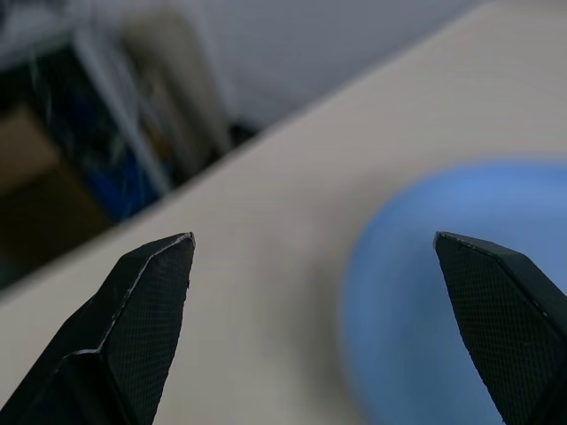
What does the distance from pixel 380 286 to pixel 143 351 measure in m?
0.120

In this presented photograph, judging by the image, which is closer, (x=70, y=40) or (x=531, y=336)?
(x=531, y=336)

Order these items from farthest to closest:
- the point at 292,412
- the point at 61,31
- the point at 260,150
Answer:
the point at 61,31 → the point at 260,150 → the point at 292,412

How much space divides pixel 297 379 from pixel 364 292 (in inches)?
1.89

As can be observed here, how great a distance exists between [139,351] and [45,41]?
3.640 ft

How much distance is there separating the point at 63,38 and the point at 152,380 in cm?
112.2

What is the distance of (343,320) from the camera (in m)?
0.150

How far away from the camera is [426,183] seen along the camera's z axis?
0.641ft

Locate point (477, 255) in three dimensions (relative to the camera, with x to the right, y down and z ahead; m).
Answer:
(0.045, 0.010, 0.080)

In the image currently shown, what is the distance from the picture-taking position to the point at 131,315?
0.064 meters

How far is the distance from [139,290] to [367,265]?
0.120 m

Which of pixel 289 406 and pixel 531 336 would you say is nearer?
pixel 531 336

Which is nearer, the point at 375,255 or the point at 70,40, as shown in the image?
the point at 375,255

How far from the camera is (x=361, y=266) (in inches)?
6.48

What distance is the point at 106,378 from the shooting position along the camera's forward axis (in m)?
0.057

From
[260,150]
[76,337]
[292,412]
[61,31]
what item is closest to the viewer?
[76,337]

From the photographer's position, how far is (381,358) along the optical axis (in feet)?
0.455

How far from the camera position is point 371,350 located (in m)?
0.140

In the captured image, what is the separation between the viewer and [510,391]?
0.224 feet

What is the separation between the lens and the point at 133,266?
72 mm

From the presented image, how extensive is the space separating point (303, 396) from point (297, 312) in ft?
0.126

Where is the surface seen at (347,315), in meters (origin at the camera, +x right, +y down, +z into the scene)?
(0.027, 0.044, 0.149)

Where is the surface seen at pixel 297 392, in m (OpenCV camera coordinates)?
(0.006, 0.076, 0.146)
